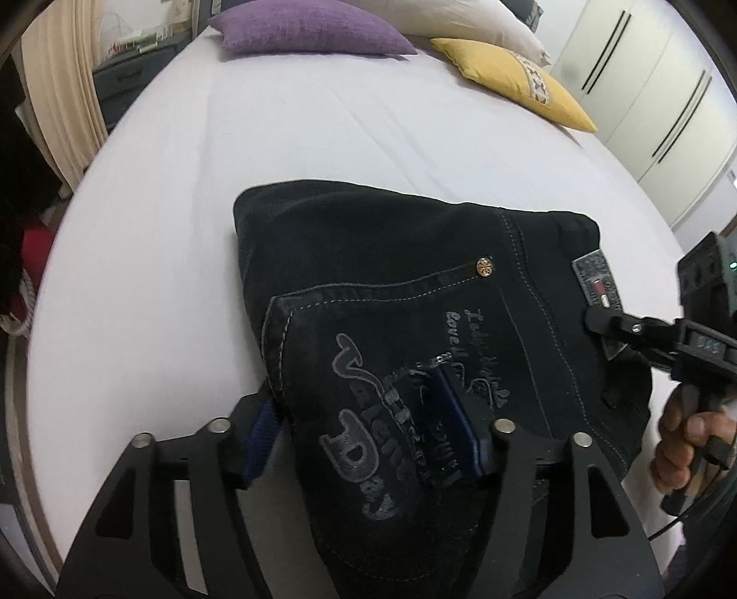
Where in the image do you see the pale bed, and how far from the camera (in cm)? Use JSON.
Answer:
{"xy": [276, 138], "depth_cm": 20.6}

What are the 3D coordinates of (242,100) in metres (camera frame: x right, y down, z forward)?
(-0.129, -0.227, 0.238)

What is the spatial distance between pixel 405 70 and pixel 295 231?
540 mm

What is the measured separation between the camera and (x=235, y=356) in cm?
11.7

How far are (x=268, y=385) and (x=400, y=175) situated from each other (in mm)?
184

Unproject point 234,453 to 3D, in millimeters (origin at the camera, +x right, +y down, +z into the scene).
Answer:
(-34, 40, 64)

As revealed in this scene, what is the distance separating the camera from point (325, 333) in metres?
0.098

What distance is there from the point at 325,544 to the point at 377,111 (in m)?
0.364

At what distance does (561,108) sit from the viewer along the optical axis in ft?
1.570

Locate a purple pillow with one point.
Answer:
[308, 27]

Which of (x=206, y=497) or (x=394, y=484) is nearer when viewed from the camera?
(x=206, y=497)

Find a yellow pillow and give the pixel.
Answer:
(515, 78)

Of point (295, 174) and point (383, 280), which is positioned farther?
point (295, 174)

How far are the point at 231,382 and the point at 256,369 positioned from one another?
1.3 cm

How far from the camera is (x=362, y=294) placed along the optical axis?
0.116 metres

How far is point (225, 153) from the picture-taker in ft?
0.603

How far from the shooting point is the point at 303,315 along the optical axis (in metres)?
0.099

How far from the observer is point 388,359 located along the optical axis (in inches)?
4.19

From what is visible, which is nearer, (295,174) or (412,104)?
(295,174)

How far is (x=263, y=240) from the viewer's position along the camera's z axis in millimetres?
118

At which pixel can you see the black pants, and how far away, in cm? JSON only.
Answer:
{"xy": [392, 276], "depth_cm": 12.7}
